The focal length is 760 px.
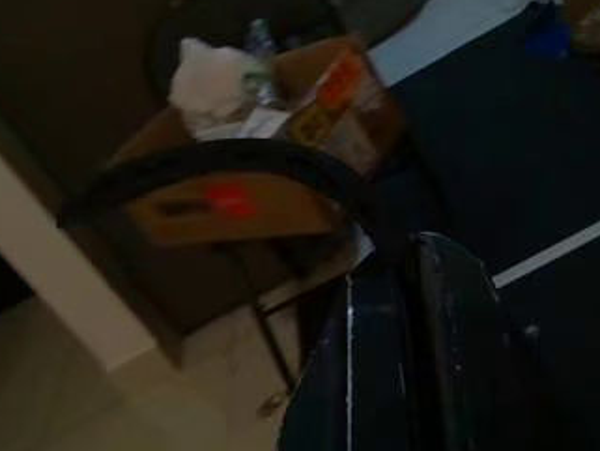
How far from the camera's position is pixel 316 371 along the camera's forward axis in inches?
3.35

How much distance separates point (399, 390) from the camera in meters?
0.075

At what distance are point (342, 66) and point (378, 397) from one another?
3.172 ft

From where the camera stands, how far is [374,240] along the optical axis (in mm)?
101

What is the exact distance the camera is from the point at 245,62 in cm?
119.3

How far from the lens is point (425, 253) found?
91 mm

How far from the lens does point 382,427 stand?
0.072 metres

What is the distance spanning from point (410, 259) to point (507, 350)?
1.9cm

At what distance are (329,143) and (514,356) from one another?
919 millimetres

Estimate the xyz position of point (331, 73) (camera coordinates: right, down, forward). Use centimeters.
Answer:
(4.2, -20.2, 99.7)

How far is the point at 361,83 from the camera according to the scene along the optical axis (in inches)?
41.05

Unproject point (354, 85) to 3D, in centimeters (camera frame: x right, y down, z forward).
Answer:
(7.4, -19.3, 102.9)

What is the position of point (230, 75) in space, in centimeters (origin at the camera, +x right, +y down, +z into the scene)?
(-11.0, -23.9, 120.2)

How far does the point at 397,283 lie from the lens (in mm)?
90

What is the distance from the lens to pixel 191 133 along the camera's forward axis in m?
1.309
